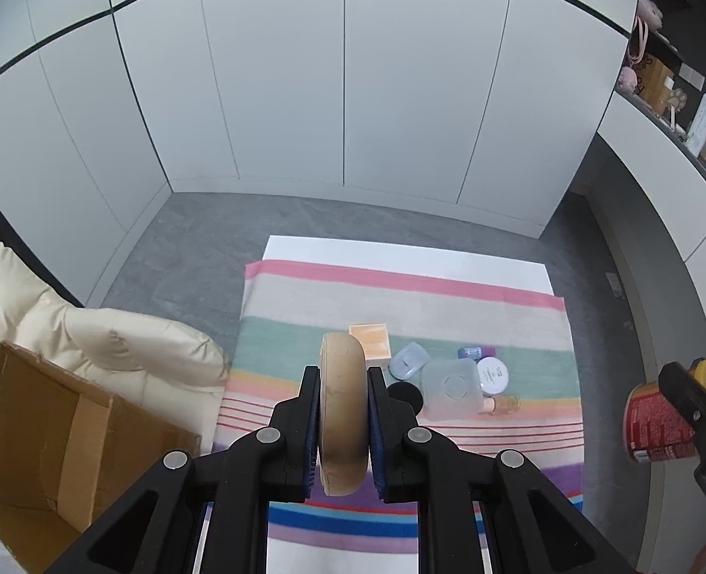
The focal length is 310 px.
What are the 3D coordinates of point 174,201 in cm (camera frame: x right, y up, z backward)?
(-87.9, 43.5, -129.3)

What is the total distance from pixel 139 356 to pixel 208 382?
0.121 meters

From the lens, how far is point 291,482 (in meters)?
0.060

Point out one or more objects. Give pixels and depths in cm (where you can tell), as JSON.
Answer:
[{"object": "bluish lid", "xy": [409, 358], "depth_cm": 40.7}, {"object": "tan round makeup puff", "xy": [344, 411], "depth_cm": 9.2}, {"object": "translucent square container", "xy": [451, 388], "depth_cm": 37.0}, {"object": "small clear bottle", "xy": [503, 403]}, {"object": "striped cloth", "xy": [441, 296], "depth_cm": 48.2}, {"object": "open cardboard box", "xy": [43, 436]}]

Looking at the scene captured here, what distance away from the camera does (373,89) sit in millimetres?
848

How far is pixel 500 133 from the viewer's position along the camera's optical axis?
0.877m

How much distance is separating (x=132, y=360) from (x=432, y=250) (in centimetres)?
55.6

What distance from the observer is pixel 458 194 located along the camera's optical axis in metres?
1.139

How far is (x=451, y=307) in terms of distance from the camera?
471mm

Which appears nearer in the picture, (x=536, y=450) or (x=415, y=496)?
(x=415, y=496)

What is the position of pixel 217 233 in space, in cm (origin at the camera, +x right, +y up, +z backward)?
(-55.8, 22.4, -116.7)

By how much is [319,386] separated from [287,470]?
0.040m

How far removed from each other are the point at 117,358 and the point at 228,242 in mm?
814

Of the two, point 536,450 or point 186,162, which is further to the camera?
point 186,162

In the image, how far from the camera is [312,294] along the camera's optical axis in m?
0.475

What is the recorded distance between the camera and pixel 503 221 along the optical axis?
3.930ft

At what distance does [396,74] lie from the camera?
78.9 cm
